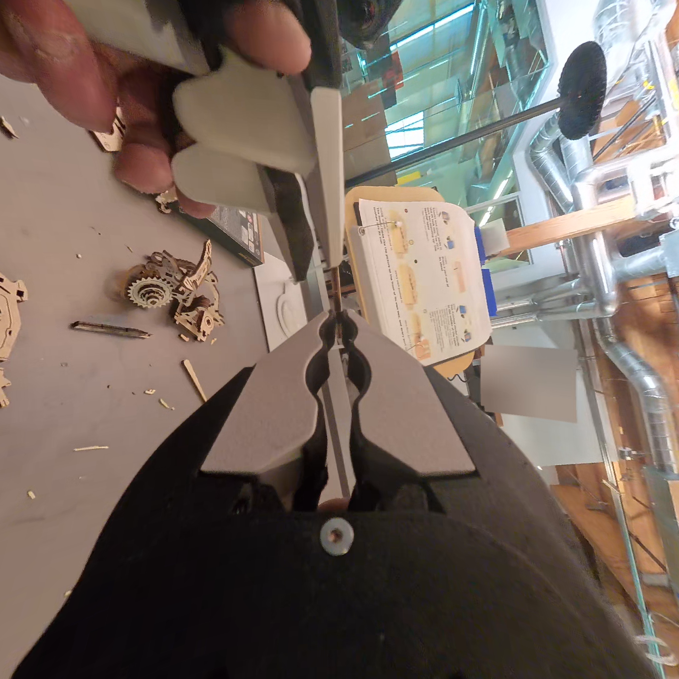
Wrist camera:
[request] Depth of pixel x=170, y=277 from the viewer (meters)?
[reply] 0.265 meters
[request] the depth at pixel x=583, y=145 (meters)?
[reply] 2.790 meters
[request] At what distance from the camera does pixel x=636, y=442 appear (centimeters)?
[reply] 349.8 centimeters
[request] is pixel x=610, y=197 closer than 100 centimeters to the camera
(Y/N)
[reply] N
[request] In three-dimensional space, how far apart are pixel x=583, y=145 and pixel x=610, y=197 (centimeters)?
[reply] 58.8 centimeters
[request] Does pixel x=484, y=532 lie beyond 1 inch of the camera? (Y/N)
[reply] Y
